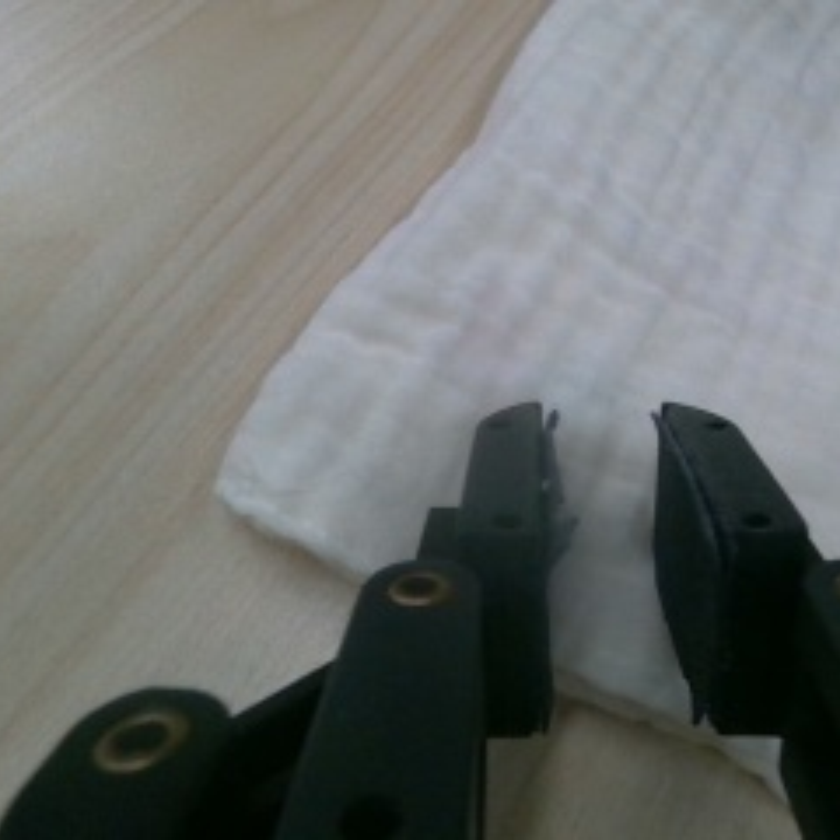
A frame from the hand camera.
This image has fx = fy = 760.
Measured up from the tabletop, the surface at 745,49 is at 0.000 m.
